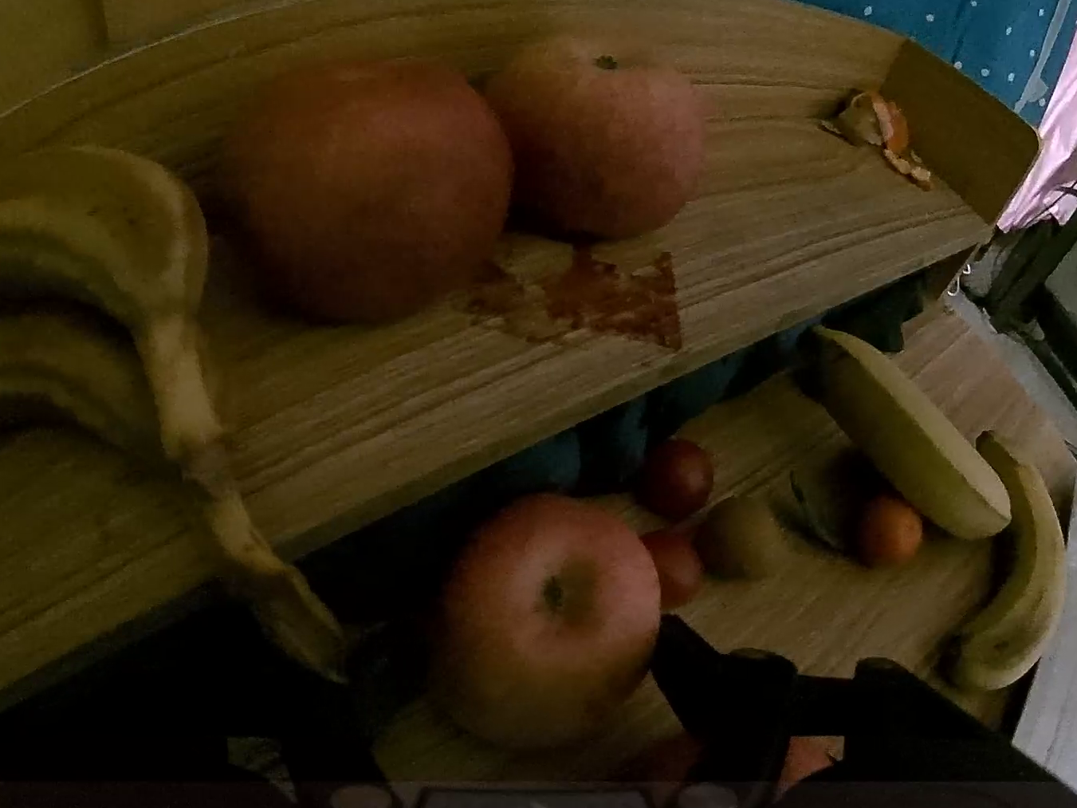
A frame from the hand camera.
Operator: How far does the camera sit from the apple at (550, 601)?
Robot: 13.3 centimeters
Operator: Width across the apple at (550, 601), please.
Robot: 5.0 centimeters
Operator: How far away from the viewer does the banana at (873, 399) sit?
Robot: 17.5 centimeters
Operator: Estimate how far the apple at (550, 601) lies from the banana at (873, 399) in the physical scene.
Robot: 13.1 centimeters
